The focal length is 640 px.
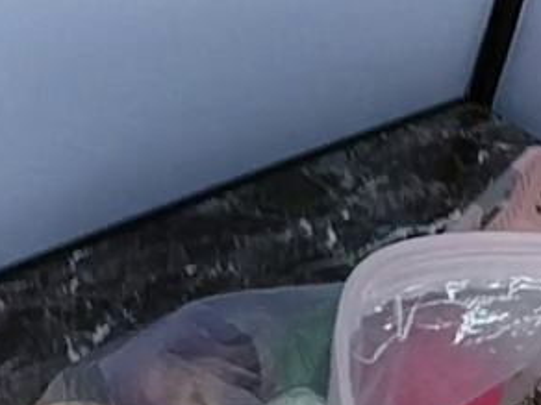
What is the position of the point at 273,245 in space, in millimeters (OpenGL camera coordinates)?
(2, -36, -539)

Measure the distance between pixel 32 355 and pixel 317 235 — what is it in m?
0.263

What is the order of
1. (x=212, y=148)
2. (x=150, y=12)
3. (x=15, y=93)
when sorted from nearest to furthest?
1. (x=15, y=93)
2. (x=150, y=12)
3. (x=212, y=148)

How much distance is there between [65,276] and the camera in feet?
1.582

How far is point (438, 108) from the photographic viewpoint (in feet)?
2.666

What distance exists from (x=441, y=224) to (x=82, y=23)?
0.368 meters

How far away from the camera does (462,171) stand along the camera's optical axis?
2.201 ft

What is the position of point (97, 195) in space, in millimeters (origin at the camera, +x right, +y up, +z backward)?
(-148, 6, -531)

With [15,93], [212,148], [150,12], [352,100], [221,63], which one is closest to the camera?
[15,93]

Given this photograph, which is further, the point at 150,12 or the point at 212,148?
the point at 212,148

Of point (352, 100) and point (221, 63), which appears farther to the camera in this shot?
point (352, 100)

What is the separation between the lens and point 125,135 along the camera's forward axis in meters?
0.521

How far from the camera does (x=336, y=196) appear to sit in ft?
1.986

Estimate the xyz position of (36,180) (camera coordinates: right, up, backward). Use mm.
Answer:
(-186, 17, -483)

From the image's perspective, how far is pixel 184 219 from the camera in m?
0.557

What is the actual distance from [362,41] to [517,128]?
0.860ft

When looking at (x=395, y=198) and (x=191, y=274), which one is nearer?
(x=191, y=274)

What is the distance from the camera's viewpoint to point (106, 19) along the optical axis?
45.6cm

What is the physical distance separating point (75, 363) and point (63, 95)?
0.197 m

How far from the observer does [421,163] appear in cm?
67.5

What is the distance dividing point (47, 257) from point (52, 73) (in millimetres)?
149

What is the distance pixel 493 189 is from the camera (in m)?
0.494

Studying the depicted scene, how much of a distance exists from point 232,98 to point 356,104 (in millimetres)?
186
